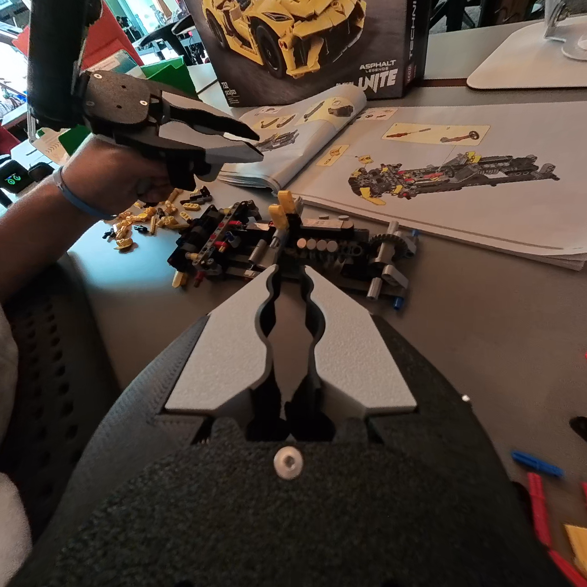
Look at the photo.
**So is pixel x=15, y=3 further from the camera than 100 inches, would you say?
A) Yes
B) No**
A

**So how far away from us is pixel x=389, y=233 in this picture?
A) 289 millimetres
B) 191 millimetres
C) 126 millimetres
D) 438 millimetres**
B

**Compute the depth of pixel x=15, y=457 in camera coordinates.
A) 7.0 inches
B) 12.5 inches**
A

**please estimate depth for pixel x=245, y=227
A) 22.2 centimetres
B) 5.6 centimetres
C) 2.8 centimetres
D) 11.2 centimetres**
A

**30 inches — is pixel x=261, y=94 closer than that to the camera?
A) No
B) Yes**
B

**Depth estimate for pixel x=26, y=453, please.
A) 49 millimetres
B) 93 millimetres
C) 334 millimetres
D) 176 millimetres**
D

